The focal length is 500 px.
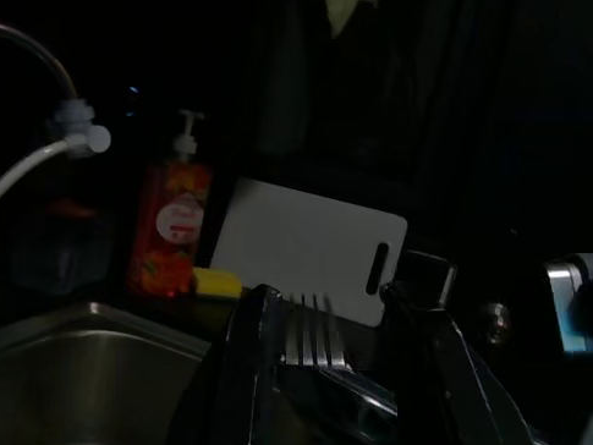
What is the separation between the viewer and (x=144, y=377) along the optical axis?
0.612m

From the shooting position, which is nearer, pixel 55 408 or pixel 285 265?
pixel 55 408

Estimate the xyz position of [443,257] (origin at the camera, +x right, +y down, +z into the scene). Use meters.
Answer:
(0.231, 0.054, 0.783)

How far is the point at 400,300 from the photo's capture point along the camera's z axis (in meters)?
0.096

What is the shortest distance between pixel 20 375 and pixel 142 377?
0.461ft

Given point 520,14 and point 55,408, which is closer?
point 55,408

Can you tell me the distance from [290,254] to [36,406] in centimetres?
42.5

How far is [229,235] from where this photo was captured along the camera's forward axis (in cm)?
84.5

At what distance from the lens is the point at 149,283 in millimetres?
672

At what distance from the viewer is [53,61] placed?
1.495ft

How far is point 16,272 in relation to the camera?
602mm

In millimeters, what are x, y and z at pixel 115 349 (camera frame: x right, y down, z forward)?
(-228, 159, 611)

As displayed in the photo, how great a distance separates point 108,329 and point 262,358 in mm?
600

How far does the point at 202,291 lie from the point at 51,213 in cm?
23.3

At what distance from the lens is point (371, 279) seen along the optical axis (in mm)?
791

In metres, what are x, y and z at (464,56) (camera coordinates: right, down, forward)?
(0.257, -0.255, 0.766)

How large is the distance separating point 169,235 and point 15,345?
0.232 meters

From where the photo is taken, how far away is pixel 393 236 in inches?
31.59

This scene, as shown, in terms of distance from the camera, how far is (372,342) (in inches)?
27.82

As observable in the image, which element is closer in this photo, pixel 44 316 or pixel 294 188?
pixel 44 316

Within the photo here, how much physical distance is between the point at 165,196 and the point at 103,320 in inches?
7.21
